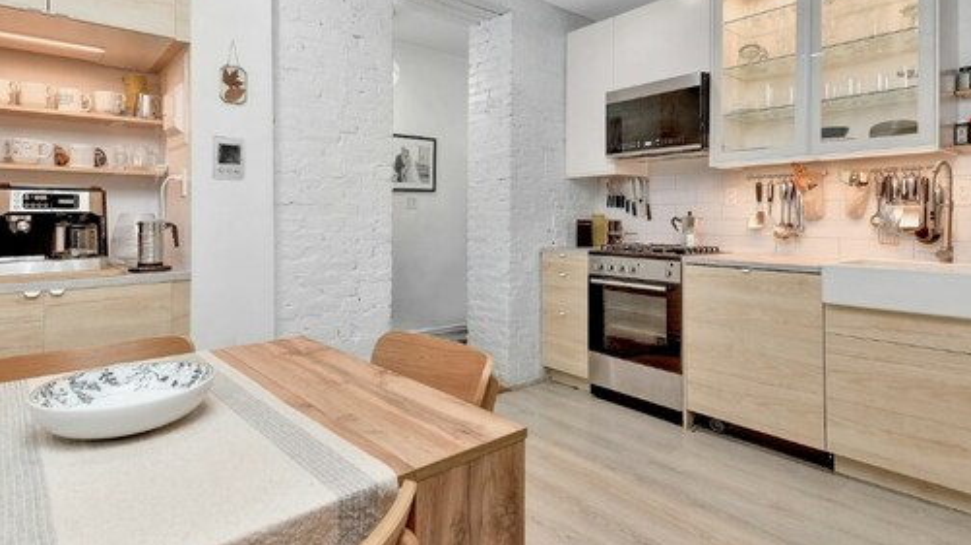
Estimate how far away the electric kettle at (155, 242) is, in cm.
232.8
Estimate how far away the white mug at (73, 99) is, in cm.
241.0
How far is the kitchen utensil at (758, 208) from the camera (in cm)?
321.7
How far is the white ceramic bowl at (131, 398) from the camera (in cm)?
96.4
